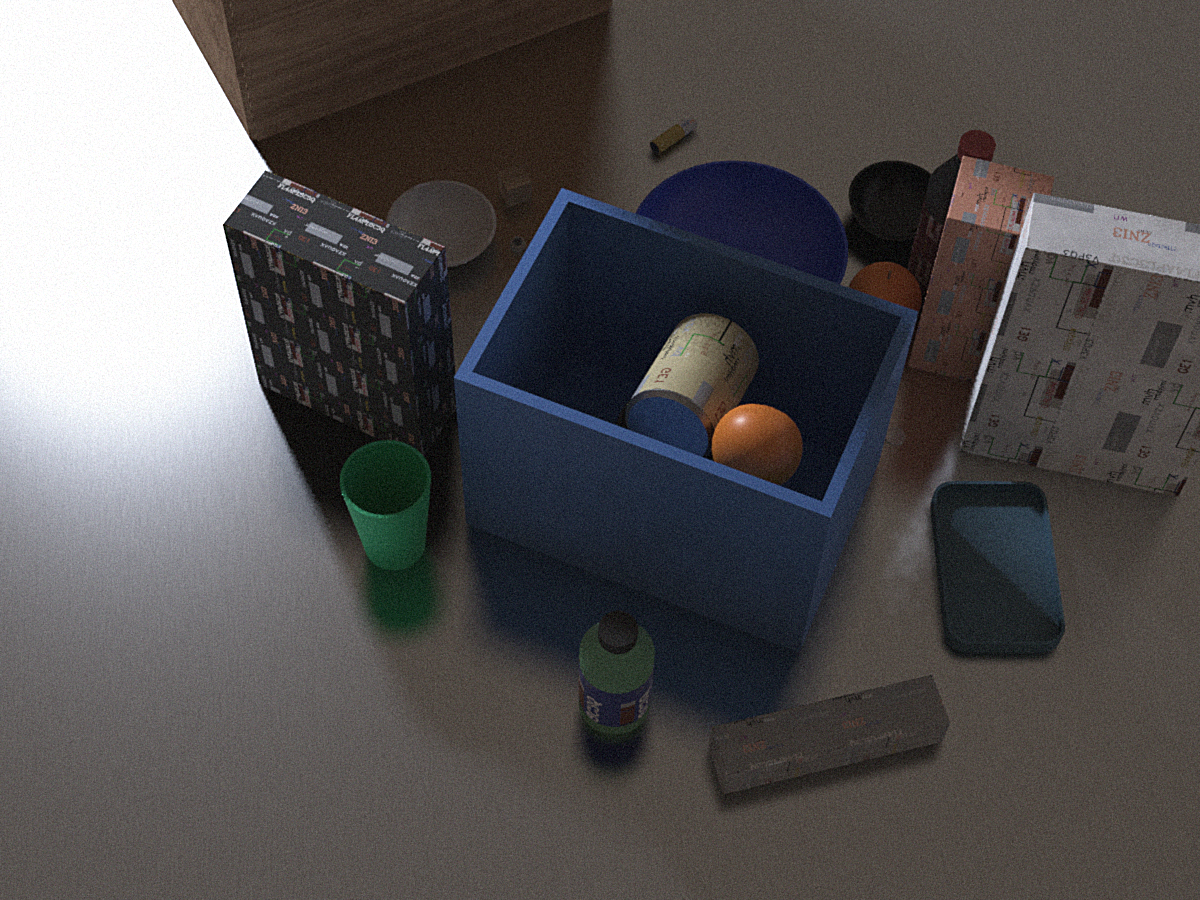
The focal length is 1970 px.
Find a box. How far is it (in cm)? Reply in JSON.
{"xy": [828, 734], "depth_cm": 152.2}
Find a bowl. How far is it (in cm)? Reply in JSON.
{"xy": [889, 198], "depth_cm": 185.0}
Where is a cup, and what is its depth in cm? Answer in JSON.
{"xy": [388, 491], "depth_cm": 162.8}
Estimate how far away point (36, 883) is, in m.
1.49
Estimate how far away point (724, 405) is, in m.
1.51
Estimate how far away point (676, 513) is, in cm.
150.2
